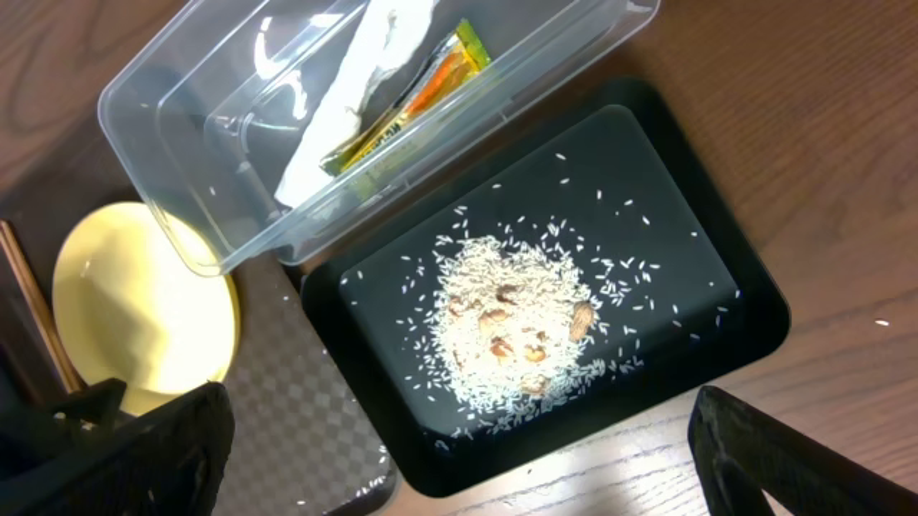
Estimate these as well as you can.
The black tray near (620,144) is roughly 0.200 m across.
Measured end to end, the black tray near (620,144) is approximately 0.283 m.
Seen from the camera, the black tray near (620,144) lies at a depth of 0.304 m.
